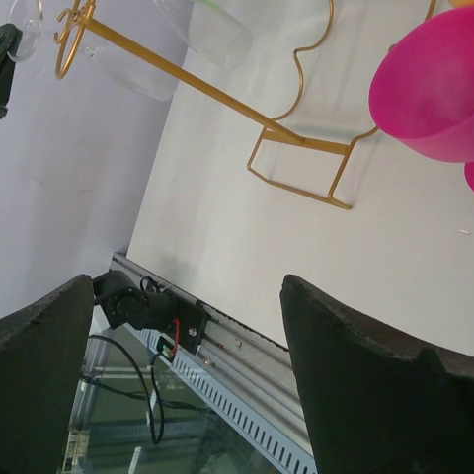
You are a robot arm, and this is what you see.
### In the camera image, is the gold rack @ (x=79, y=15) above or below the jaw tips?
above

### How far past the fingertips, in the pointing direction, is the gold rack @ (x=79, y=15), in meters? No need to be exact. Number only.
0.26

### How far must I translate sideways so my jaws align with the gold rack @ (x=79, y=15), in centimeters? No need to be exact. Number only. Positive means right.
-9

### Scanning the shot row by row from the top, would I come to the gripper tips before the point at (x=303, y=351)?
yes

